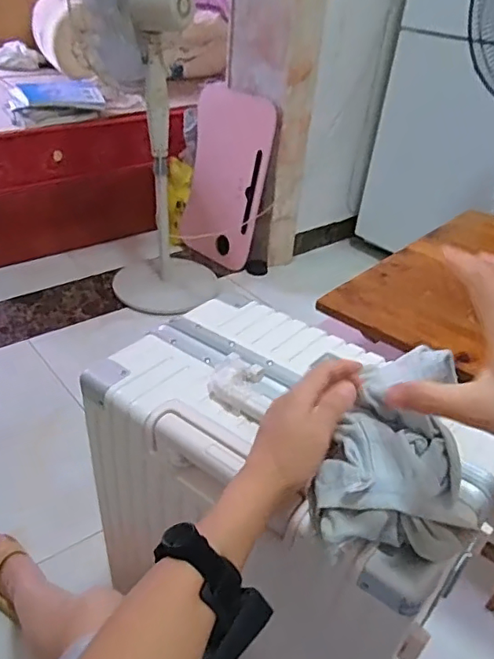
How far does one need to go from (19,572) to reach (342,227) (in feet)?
6.41

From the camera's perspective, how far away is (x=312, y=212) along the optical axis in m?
2.44

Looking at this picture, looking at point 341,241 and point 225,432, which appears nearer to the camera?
point 225,432

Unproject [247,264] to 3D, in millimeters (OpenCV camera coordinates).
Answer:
(-3, -242, 2226)

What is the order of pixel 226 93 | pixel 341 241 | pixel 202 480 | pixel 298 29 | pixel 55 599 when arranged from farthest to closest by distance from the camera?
pixel 341 241, pixel 226 93, pixel 298 29, pixel 55 599, pixel 202 480

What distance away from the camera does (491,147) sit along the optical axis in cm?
211.4

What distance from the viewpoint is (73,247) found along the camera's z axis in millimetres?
2203

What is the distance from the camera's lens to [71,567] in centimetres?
104.5

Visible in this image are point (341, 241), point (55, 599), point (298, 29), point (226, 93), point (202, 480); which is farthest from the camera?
point (341, 241)

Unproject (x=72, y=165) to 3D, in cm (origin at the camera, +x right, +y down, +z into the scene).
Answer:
(-67.3, -61.2, 216.1)

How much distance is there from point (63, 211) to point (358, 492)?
1.98 meters

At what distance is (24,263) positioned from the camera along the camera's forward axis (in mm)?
2108

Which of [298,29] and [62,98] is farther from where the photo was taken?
[62,98]

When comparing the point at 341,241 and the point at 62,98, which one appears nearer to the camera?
the point at 62,98

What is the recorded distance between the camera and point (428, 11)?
204.2cm

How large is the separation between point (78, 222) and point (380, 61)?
125.5 centimetres

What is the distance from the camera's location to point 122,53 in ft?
5.69

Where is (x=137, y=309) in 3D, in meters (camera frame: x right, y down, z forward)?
(-0.393, -0.062, 1.940)

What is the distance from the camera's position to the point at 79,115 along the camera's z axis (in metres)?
2.24

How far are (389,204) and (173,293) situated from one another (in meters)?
0.98

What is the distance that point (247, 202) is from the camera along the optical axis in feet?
7.01

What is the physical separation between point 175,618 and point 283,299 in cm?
180.4

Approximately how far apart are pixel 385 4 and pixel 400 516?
2.12 metres
